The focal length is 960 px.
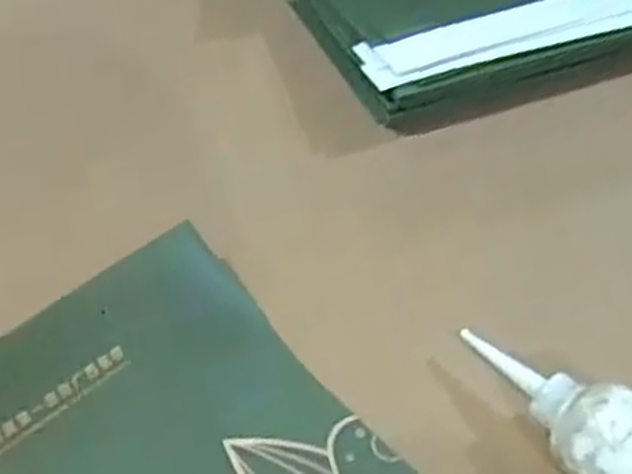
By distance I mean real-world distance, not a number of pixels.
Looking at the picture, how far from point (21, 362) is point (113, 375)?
50 millimetres

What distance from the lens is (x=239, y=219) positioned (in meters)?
0.627

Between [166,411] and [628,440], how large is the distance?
238 millimetres

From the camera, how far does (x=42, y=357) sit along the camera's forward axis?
1.625 ft

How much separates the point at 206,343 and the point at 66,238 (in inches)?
5.62

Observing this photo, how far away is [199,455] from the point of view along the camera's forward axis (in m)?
0.510

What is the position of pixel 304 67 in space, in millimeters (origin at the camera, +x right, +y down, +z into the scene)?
(-10, -125, 718)

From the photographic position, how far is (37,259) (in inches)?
23.87

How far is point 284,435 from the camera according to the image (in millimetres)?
526

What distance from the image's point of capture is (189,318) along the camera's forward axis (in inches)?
21.24

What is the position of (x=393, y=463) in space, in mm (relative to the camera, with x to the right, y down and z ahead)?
(41, 123, 520)

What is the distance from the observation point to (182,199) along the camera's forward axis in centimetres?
63.4

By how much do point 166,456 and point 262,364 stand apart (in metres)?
0.077

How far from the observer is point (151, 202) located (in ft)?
2.085

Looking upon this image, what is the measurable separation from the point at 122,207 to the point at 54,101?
0.097 m

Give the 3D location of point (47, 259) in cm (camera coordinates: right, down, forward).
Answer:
(-17.3, 1.4, 60.6)

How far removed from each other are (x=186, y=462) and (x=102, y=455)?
45 mm

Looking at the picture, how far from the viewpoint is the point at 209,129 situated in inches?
25.96
